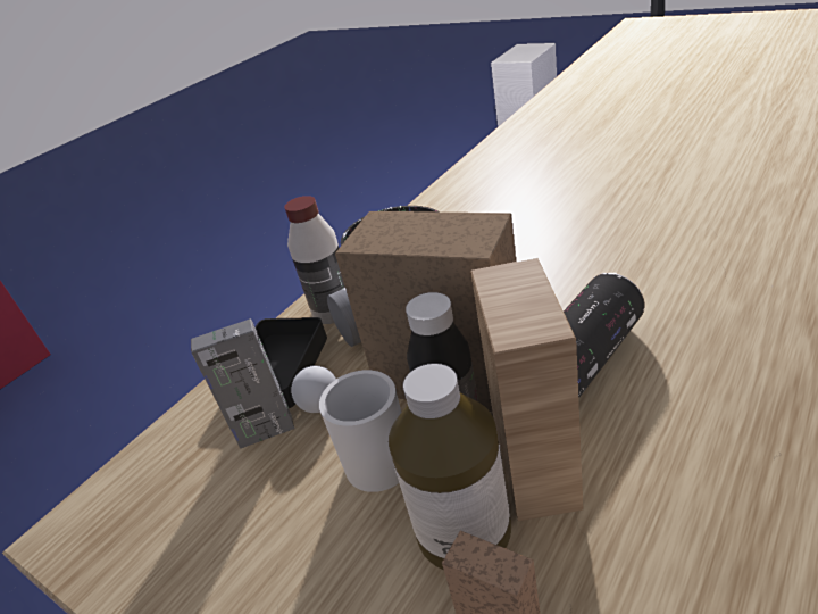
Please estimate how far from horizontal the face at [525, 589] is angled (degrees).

89

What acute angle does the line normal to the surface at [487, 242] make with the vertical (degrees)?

0

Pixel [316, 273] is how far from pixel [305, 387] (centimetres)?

14

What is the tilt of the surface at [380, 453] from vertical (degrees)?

1

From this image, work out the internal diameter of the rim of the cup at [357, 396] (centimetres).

5

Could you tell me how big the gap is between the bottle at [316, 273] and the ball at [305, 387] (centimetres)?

10

